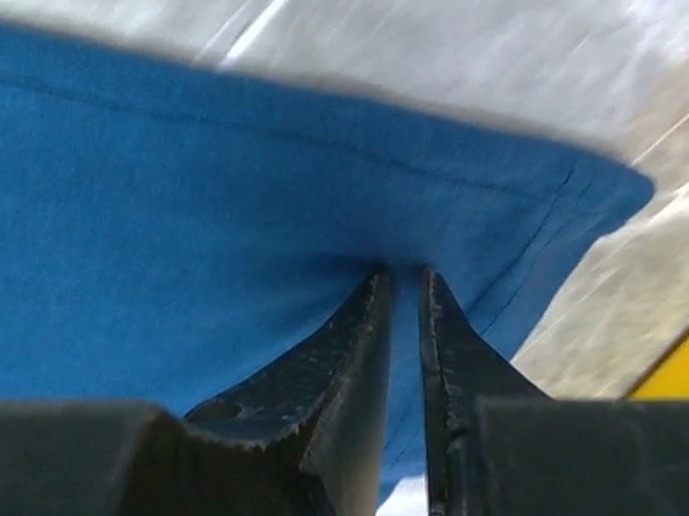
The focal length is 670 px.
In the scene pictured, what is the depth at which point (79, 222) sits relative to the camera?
4.66 inches

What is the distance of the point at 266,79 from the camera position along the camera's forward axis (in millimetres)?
110

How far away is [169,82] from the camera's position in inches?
4.15

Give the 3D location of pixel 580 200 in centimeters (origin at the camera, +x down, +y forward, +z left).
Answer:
(-1.4, 15.2, -5.5)

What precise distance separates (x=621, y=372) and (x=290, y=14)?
17.6 cm

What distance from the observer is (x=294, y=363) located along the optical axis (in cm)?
9.7

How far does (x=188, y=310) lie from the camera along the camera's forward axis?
0.457ft

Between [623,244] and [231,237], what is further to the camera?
[623,244]

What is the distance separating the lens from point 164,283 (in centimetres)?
13.3

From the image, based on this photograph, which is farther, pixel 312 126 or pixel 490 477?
pixel 312 126

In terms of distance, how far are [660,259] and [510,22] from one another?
0.101 m

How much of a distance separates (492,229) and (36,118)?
9.2 centimetres

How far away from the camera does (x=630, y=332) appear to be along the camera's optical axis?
0.207m

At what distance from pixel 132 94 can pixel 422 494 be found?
0.577 ft

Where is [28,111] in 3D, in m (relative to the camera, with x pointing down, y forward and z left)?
(-0.022, 0.102, 0.046)

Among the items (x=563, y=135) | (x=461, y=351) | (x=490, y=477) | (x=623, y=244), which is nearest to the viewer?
(x=490, y=477)

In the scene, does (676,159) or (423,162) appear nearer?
(423,162)

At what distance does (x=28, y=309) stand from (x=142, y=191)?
3.1cm

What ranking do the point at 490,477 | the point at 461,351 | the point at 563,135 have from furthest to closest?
the point at 563,135 > the point at 461,351 > the point at 490,477

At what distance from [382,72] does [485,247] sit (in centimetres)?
5.5

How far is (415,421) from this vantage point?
0.631 feet

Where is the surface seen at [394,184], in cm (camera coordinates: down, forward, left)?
(-1.5, 13.3, -1.0)

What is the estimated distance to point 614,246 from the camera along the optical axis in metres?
0.173
